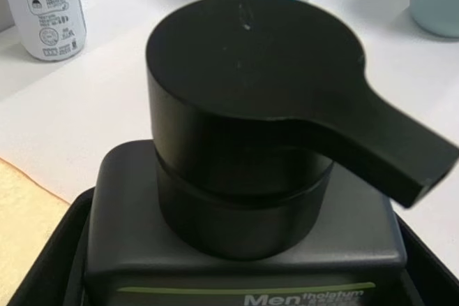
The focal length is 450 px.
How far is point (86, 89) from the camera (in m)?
0.33
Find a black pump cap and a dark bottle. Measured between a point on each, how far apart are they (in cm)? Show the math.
Black pump cap: pixel (267, 107), depth ≈ 6.2 cm
Dark bottle: pixel (245, 243), depth ≈ 8.2 cm
Difference across the image ≈ 2.0 cm
Depth difference = 8.2 − 6.2 = 2.0 cm
Total distance = √(difference across the image² + depth difference²) = √(2.0² + 2.0²) = 2.8 cm
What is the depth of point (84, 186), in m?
0.28
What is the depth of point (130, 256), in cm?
8.8
